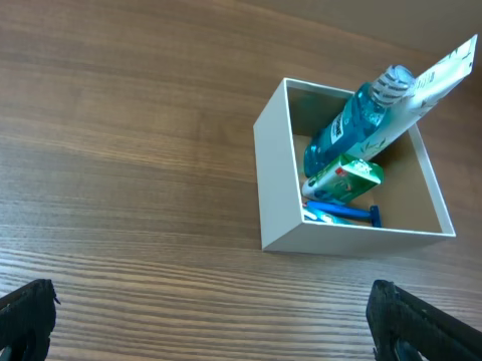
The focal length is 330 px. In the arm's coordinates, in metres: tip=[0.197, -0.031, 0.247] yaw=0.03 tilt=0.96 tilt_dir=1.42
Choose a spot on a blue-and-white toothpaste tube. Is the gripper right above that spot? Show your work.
Blue-and-white toothpaste tube: pixel (444, 75)
Where the gripper would land: (144, 334)
Error right in the picture ≈ 0.260 m
Error up in the picture ≈ 0.232 m
Picture right, in the arm's axes = (cos(yaw), sin(yaw)) = (cos(0.03), sin(0.03)) = (1.000, 0.030)
Picture up, in the arm's axes = (-sin(yaw), cos(yaw)) = (-0.030, 1.000)
Move = error right · picture right + error up · picture up = 0.260 · (1.000, 0.030) + 0.232 · (-0.030, 1.000) = (0.253, 0.240) m
Target = tip + move = (0.197, -0.031) + (0.253, 0.240) = (0.450, 0.209) m
Length of the move = √(0.253² + 0.240²) = 0.349 m
Lined up (within 0.02 m)? 0.349 ≥ 0.02, so no
